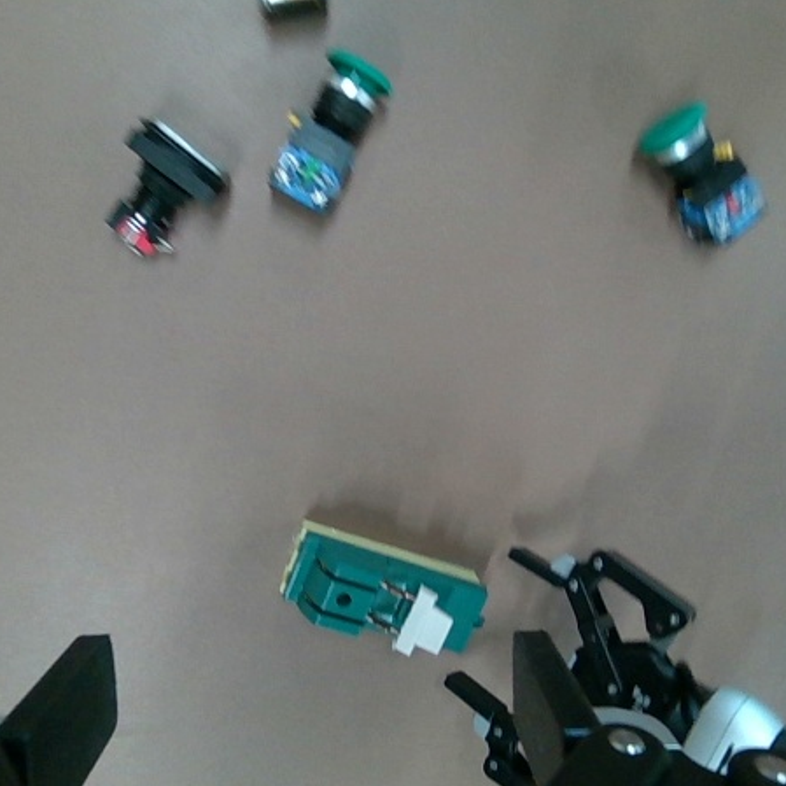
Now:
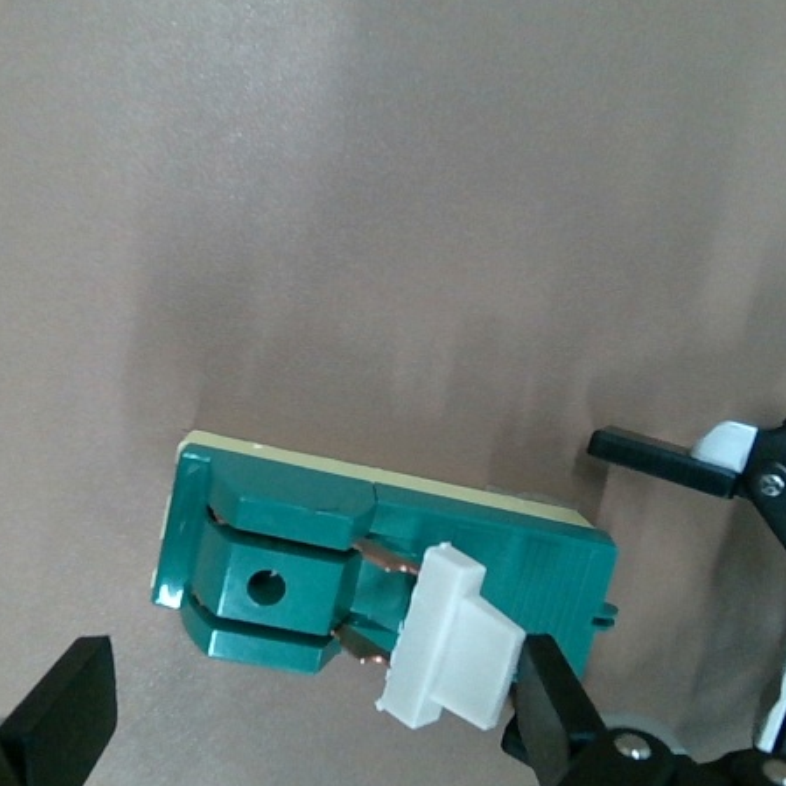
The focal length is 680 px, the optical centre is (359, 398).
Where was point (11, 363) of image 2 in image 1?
[224, 482]
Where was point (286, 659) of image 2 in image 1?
[347, 629]
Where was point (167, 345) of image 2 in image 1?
[297, 481]
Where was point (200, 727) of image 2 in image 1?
[285, 657]
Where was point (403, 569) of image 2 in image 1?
[402, 596]
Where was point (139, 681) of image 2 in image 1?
[259, 633]
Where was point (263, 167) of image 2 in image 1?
[353, 407]
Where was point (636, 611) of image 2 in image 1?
[497, 619]
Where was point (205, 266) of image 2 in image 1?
[320, 448]
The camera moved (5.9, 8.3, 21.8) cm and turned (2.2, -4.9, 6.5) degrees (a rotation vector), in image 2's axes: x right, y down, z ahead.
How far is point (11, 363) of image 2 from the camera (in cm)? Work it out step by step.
In image 1: (224, 482)
Lens distortion: small
Corrected for the turn = (224, 482) rotated by (-2.2, 4.9, -6.5) degrees = (295, 519)
Shift in x = 295 − 11 = 284 px
Pixels from centre = 295 − 359 = -64 px
Depth = (focal length × move right − pixels from centre × move ahead) / shift = (680 × 5.9 − (-64) × 21.8) / 284 = (4012 − (-1395.2)) / 284 = 5407.2 / 284 = 19.0 cm
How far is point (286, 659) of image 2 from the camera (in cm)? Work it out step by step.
In image 1: (347, 629)
Lens distortion: small
Corrected for the turn = (347, 629) rotated by (-2.2, 4.9, -6.5) degrees = (434, 656)
Shift in x = 434 − 286 = 148 px
Pixels from centre = 434 − 359 = 75 px
Depth = (focal length × move right − pixels from centre × move ahead) / shift = (680 × 5.9 − 75 × 21.8) / 148 = (4012 − 1635) / 148 = 2377 / 148 = 16.1 cm
